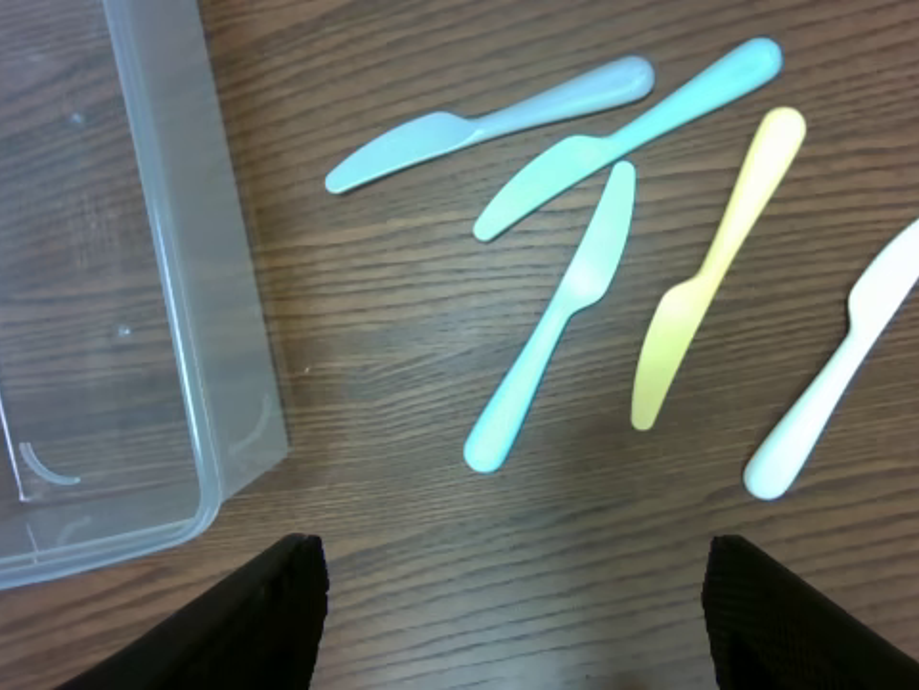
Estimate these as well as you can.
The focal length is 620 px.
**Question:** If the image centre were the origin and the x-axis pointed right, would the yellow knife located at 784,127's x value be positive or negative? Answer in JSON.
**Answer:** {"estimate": "positive"}

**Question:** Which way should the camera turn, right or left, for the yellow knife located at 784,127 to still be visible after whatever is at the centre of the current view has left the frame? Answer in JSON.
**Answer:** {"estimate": "right"}

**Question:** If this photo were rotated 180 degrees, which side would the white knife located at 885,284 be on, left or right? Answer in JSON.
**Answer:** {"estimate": "left"}

